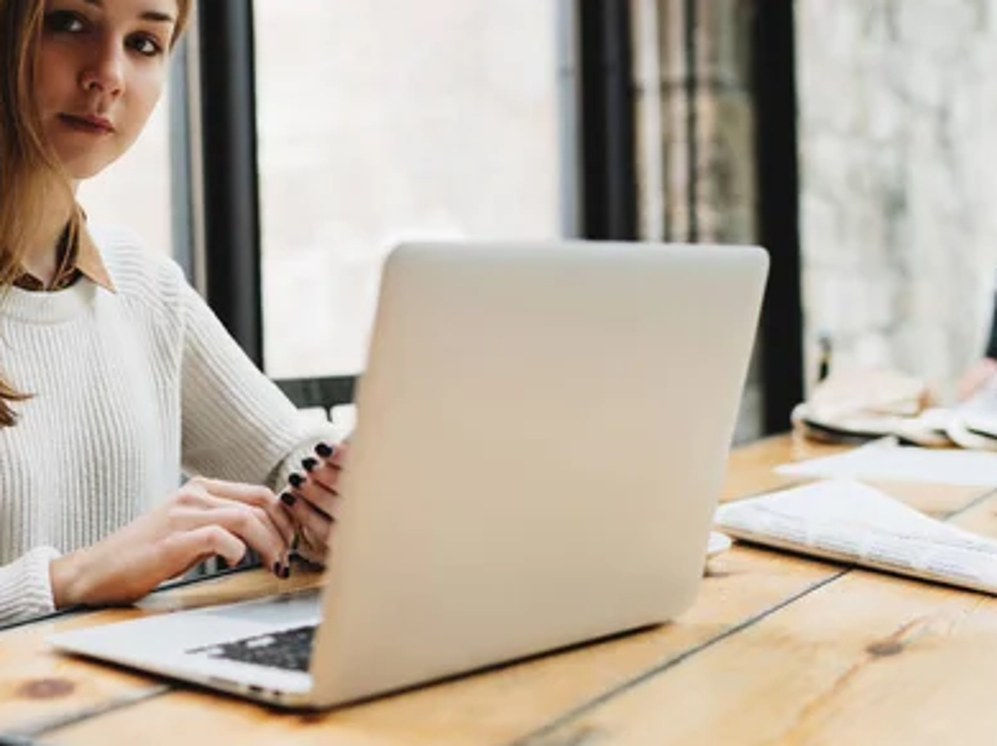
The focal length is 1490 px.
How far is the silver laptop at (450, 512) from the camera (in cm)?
81.4
